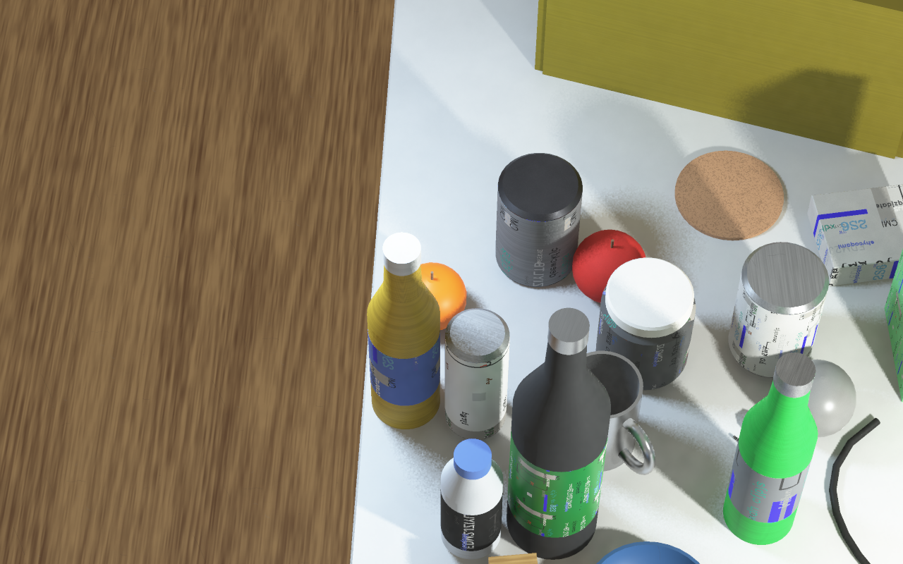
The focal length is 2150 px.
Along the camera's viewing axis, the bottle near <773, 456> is 1.7 m out.
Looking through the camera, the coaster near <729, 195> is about 2.0 m away.
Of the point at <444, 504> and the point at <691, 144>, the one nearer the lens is the point at <444, 504>.
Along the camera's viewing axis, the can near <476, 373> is 1.8 m out.
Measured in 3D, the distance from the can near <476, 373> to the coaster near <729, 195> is 0.4 m.
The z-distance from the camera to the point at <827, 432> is 1.8 m.
